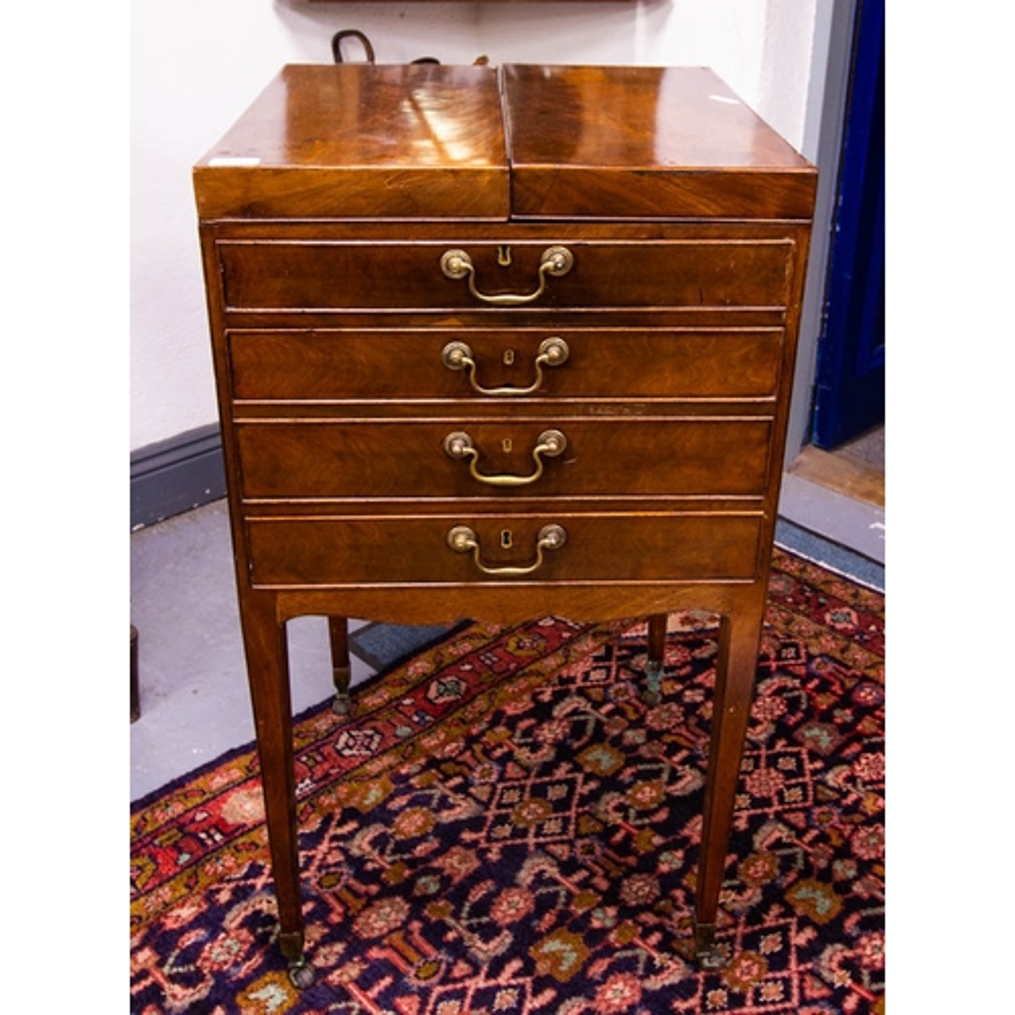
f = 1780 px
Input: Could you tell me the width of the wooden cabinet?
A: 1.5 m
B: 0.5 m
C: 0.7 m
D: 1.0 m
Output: B
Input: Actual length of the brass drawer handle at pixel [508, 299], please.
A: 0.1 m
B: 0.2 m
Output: A
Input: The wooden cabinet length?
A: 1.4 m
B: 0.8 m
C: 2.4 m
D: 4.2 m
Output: B
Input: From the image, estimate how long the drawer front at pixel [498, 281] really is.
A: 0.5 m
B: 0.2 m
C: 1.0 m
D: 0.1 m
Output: A
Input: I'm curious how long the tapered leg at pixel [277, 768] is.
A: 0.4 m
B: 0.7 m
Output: A
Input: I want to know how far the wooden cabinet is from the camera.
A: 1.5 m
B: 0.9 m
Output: A
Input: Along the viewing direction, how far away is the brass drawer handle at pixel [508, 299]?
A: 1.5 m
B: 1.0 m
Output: A
